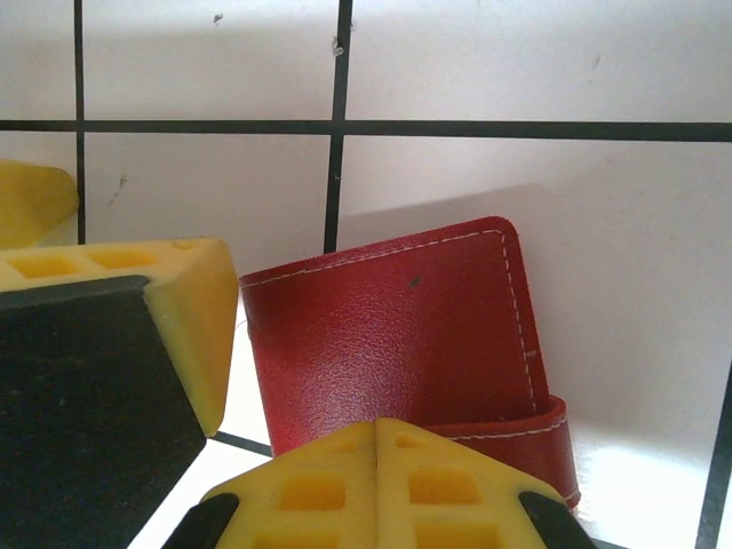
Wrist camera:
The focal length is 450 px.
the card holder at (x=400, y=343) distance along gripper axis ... 0.021 meters
